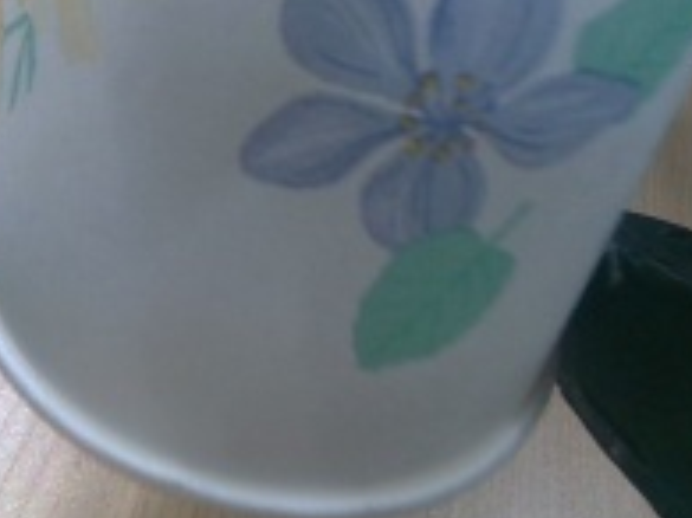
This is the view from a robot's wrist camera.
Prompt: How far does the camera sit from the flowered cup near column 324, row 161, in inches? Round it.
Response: 2

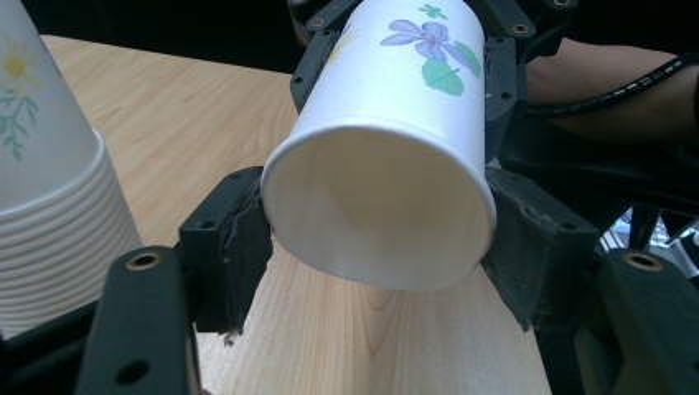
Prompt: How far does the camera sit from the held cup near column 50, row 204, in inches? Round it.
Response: 5

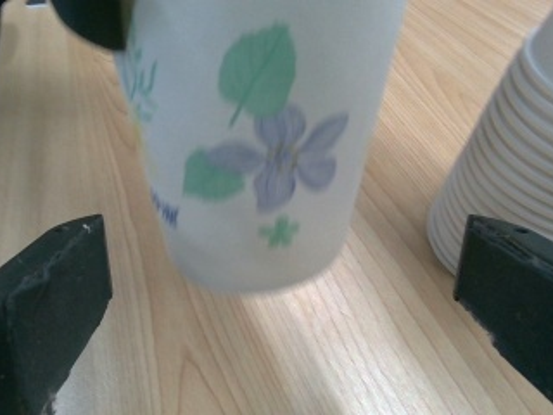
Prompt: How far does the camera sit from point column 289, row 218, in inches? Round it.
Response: 3

